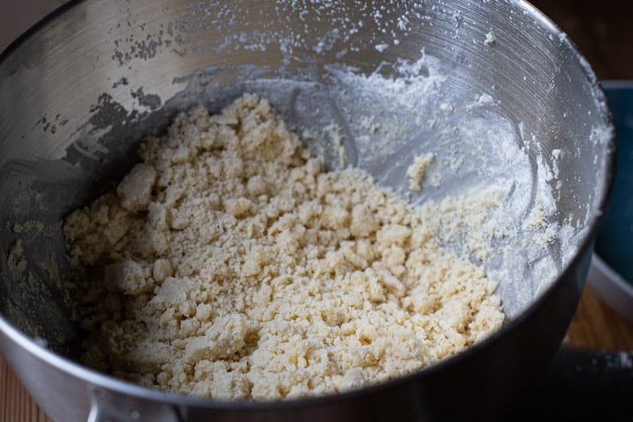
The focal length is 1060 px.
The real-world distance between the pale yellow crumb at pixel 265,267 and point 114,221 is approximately 5.8 cm.
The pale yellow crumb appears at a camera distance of 36.9 cm.
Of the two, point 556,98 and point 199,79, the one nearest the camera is point 556,98.
